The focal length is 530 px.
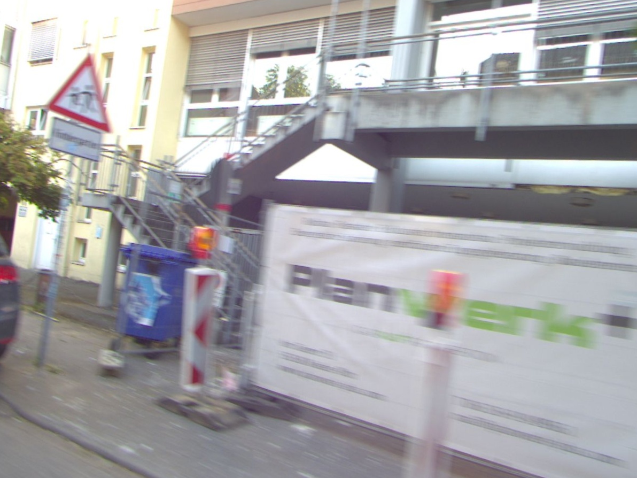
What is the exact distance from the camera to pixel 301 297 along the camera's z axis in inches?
193

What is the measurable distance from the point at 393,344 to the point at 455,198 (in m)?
8.74

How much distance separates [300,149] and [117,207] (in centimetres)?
376

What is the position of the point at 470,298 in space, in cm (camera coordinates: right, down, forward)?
(116, 44, 403)

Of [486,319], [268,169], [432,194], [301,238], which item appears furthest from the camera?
[432,194]

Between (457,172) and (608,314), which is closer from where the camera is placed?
(608,314)

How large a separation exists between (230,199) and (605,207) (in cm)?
979

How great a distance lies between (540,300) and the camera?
3785 mm

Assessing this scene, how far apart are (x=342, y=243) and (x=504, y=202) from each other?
9254 mm

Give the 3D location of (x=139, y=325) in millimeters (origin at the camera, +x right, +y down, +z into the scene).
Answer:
(-2201, 1025, 6428)

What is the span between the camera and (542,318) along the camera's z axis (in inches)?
148

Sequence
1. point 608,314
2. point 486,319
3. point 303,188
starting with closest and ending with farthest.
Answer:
point 608,314
point 486,319
point 303,188

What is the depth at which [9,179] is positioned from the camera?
37.3 feet

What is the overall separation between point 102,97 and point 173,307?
252cm

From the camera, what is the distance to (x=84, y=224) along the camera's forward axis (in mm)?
16205

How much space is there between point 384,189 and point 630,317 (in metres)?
7.95

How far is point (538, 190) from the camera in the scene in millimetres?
10489

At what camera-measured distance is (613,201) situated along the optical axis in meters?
10.9

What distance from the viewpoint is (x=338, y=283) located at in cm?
467

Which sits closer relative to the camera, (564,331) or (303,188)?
(564,331)

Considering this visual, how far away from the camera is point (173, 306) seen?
261 inches

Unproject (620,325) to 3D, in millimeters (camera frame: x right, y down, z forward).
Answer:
(2011, 557, 3504)
